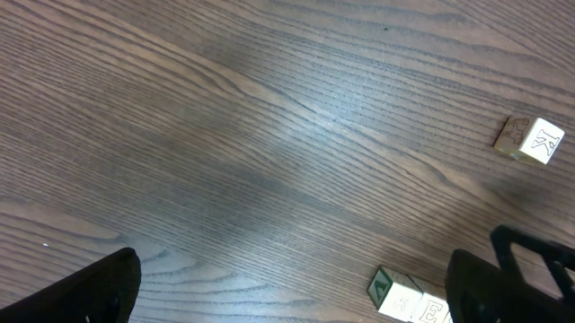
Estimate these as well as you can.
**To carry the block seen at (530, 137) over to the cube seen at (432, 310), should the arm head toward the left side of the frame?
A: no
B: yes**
B

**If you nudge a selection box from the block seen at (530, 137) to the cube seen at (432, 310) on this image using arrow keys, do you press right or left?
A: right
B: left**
B

